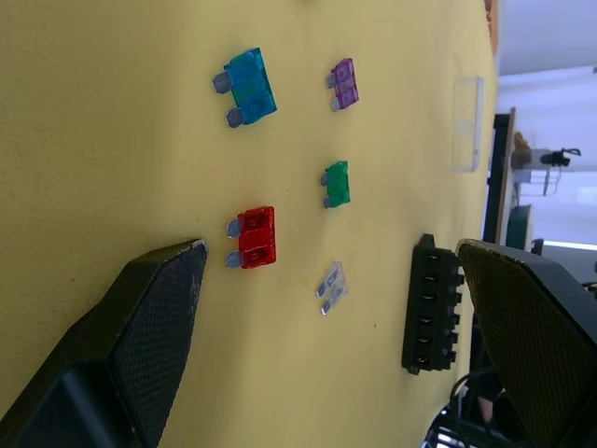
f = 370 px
Input: Estimate, in the real 3D scene, the distance from the point at (215,371) to the point at (549,362). Answer in cm. Reply in plain English.
Output: It's about 8.2 cm.
Input: Estimate, in the real 3D scene, the distance from the point at (101,151) to the point at (316,313). Answer in cm. Reply in plain English.
Output: It's about 10.7 cm.
Input: Estimate, in the real 3D scene, the distance from the point at (164,293) to the point at (107,137). Answer in cm. Reply in plain English.
Output: It's about 3.5 cm.
Input: More than 20 cm between the camera and the point at (257,364)? Yes or no?
Output: no
Input: Say how much deeper the point at (316,313) sits than the point at (164,293). Answer in cm. Reply in plain English.
Output: By about 8.2 cm.
Input: By how much does the camera's distance to the point at (215,371) exceed its distance to the point at (107,137) in cm? Reply in plain English.
Output: Depth difference is 2.9 cm.
Input: More than 15 cm between the camera and the point at (549,362)? Yes or no?
Output: no
Input: What is the distance between the camera and the point at (101,151) in cm? Reply in plain English.
Output: About 7.5 cm.
